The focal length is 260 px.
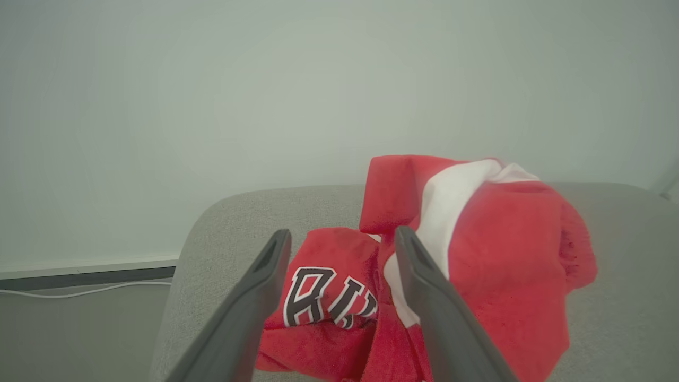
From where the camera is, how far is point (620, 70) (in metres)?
0.562

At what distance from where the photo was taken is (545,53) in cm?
51.0

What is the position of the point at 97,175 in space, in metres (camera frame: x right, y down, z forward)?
(-0.453, -0.066, 0.479)

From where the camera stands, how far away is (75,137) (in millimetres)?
428

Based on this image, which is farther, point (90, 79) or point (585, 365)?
point (90, 79)

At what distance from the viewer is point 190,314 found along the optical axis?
24.2 cm

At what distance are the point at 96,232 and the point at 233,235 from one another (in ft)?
1.540

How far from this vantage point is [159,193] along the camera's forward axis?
533 mm

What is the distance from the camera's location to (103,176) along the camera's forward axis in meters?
0.482

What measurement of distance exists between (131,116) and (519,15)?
0.702 metres

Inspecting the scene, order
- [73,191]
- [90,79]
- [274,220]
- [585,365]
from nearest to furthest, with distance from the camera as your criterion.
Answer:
[585,365] → [274,220] → [90,79] → [73,191]

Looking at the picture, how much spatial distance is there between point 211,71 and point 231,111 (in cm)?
6.7

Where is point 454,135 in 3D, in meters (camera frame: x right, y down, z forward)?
(0.272, -0.178, 0.604)

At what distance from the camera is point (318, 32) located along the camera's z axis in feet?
1.358

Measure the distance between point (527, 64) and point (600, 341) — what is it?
1.774ft

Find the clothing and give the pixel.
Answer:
(477,255)

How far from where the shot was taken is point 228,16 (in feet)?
1.232

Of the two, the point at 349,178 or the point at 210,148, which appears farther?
the point at 349,178
